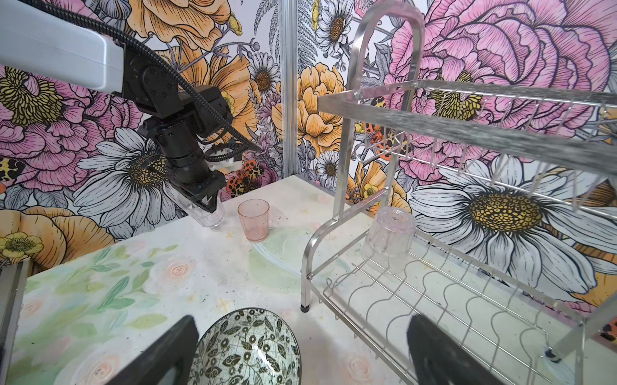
Relative to the camera, the bowl at 246,350 sits at a depth of 27.7 centimetres.
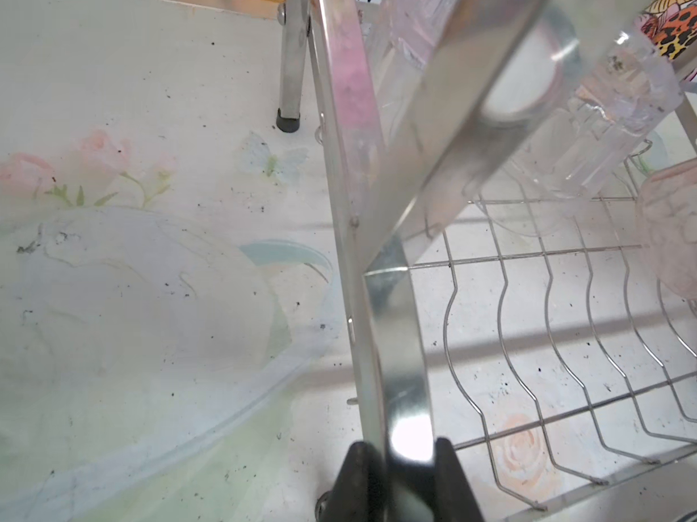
Relative to the camera, the point at 121,288 sits at a depth of 22.1 centimetres.
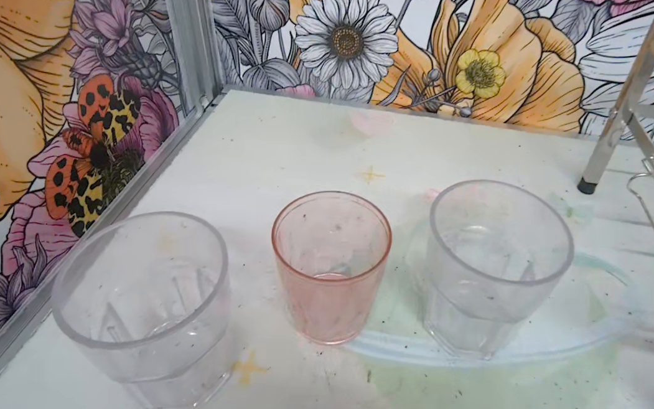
Relative to the camera, the point at 364,171 sits at a depth of 43.0 centimetres.
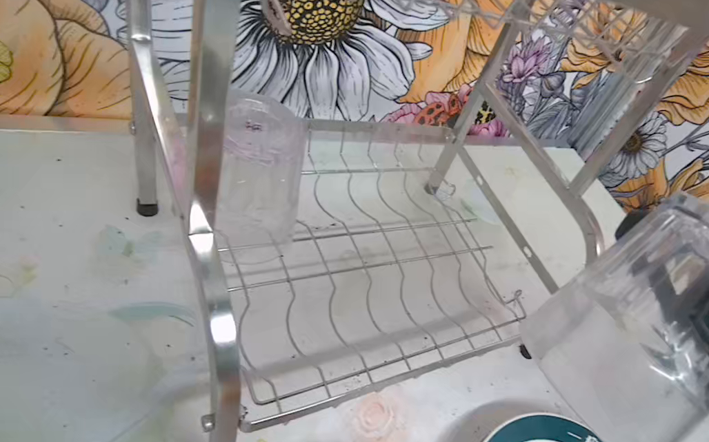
Relative to the camera, the point at 67,274 sits at a depth of 38.9 centimetres.
